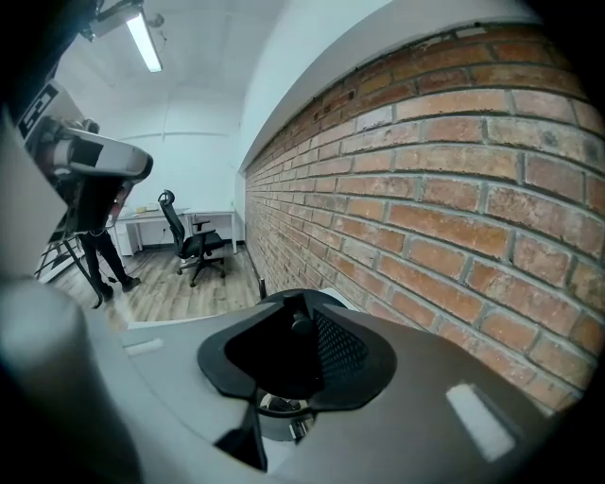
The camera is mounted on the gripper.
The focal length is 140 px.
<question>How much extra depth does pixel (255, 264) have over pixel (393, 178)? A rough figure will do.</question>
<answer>1.42 m.</answer>
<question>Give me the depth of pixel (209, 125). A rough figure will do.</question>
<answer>1.78 m.</answer>
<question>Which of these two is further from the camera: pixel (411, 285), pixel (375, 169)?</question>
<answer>Pixel (375, 169).</answer>
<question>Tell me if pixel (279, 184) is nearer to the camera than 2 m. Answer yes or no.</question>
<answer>Yes.</answer>
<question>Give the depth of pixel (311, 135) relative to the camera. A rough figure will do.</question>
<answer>0.49 m.</answer>
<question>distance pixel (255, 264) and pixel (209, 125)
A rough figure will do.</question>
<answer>2.49 m.</answer>
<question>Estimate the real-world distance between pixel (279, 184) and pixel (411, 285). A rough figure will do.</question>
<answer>0.80 m.</answer>
